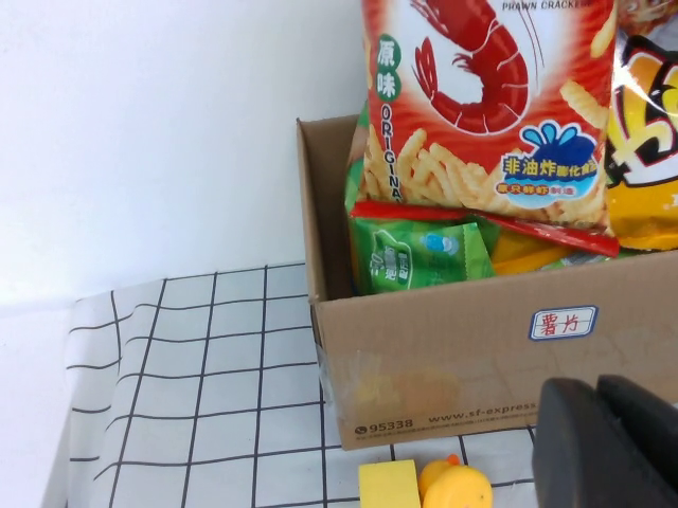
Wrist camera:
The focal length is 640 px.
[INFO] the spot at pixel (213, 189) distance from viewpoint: 22.3 inches
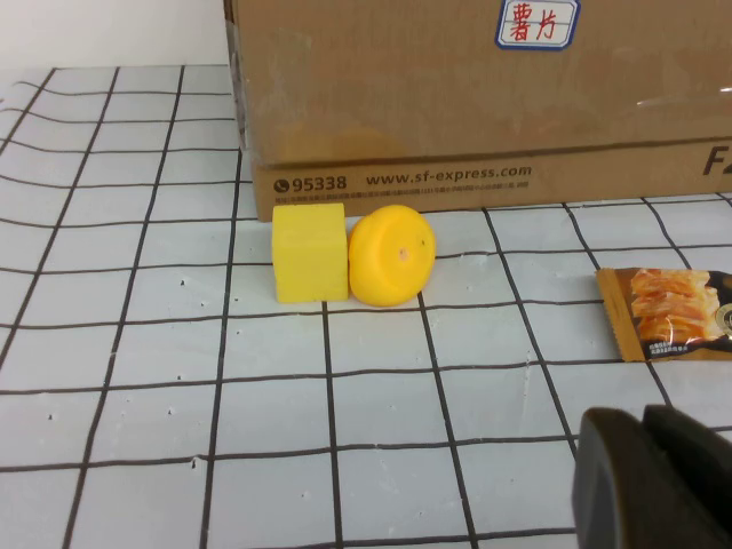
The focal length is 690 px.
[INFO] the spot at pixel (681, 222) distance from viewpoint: 16.0 inches
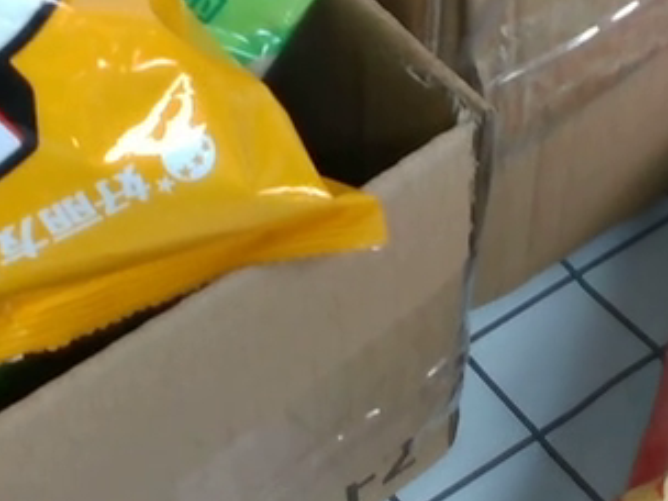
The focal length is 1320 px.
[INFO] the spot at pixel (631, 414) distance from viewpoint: 16.2 inches
